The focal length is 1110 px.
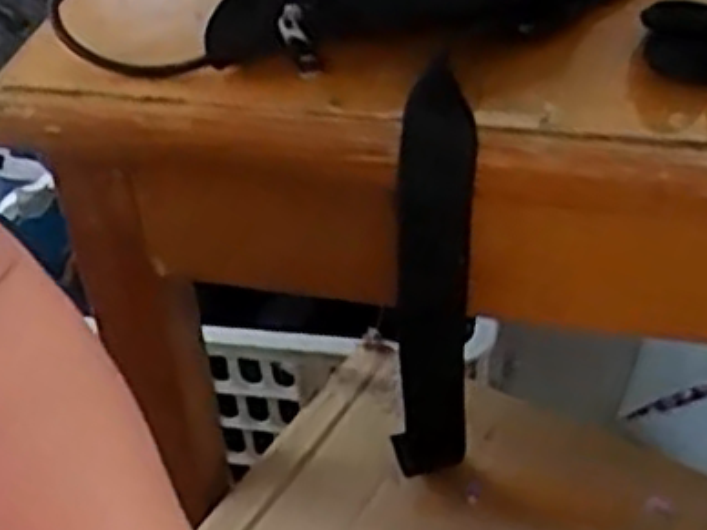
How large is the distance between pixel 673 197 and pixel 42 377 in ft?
0.810

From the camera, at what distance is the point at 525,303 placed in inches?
19.85

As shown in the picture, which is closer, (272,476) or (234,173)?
(234,173)

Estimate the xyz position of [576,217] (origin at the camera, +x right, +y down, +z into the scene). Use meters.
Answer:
(0.088, -0.019, 0.442)

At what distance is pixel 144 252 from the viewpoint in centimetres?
55.6

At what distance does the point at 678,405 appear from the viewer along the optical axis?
0.946m

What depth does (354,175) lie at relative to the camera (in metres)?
0.460

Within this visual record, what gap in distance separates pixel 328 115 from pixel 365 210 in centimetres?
4.5

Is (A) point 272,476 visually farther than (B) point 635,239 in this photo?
Yes

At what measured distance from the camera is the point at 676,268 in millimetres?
465

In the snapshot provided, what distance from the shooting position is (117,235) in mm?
550

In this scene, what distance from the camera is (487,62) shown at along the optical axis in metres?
0.470

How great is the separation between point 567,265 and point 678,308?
57 mm

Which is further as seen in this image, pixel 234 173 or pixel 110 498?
pixel 234 173

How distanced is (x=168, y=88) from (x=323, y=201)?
84 millimetres

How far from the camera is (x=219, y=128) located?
0.471 m

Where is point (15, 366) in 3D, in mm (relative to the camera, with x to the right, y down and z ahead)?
(-96, 29, 313)

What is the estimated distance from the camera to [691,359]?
938mm

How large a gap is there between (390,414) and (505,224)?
270 mm

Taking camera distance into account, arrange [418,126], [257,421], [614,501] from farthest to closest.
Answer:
[257,421]
[614,501]
[418,126]

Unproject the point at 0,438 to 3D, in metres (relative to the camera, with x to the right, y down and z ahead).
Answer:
(-0.096, 0.047, 0.299)

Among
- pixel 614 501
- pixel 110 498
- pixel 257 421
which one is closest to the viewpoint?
pixel 110 498

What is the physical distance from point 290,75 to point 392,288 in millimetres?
110
